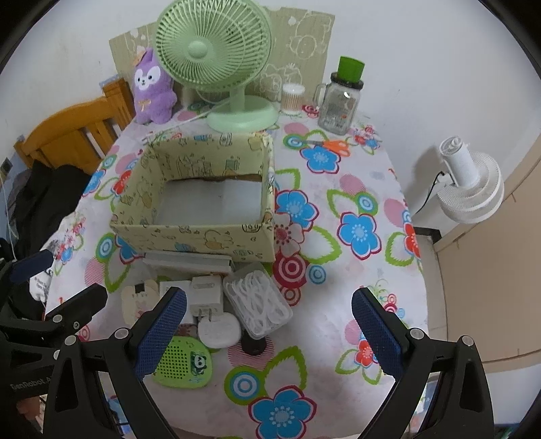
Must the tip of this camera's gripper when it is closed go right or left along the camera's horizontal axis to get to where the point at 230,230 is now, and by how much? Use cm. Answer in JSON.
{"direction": "left", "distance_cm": 3.9}

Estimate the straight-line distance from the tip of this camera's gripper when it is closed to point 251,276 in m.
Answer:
0.130

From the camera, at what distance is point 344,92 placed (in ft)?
1.106

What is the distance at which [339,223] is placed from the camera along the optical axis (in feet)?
1.052

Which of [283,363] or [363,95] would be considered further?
[363,95]

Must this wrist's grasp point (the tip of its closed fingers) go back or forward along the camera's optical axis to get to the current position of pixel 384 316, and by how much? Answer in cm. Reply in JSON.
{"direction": "back", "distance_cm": 5.1}

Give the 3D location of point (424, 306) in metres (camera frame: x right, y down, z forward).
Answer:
(0.255, 0.123, 0.256)

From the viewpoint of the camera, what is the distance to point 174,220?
301 millimetres

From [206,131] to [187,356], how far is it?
443 millimetres

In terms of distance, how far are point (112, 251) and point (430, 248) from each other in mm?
1608

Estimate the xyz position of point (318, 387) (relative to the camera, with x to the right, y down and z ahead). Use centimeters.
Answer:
(6.3, 20.2, 20.7)

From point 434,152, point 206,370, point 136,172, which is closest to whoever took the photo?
point 206,370

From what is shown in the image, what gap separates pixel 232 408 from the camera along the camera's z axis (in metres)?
0.191

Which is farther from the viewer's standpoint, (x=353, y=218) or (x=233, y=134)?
(x=353, y=218)

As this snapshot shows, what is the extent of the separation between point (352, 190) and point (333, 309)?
0.704ft

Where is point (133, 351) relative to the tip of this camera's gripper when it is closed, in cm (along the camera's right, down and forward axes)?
(-5.3, 1.0, -7.2)

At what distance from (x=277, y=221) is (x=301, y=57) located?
426 mm

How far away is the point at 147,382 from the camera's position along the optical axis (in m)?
0.194

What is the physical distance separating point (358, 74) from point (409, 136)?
1.281 ft

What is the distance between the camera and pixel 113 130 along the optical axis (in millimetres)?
539

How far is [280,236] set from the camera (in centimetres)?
30.7

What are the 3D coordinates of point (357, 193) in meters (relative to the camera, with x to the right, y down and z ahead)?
(0.162, -0.069, 0.352)

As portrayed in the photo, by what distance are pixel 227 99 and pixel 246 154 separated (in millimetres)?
280

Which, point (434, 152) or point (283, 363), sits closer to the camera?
point (283, 363)

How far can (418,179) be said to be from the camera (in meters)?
0.709

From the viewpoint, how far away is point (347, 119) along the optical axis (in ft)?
1.263

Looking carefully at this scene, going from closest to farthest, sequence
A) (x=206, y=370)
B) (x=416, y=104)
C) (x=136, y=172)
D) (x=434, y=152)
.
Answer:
(x=206, y=370) → (x=136, y=172) → (x=416, y=104) → (x=434, y=152)
